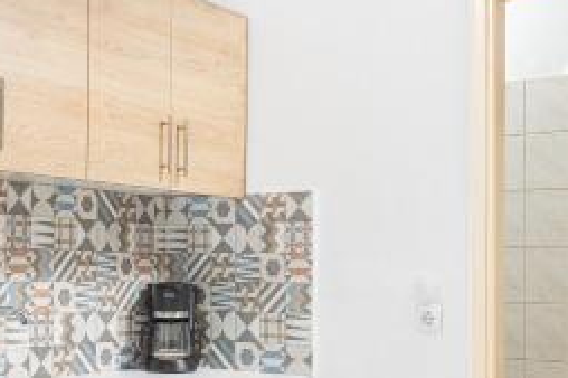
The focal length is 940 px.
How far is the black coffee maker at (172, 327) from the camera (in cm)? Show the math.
Edge pixels: (172, 281), (172, 372)
True span ≈ 31.4 cm
Apparent span = 372 - 281 = 91 px
Depth = focal length * true span / apparent span = 940 * 31.4 / 91 = 324.4 cm
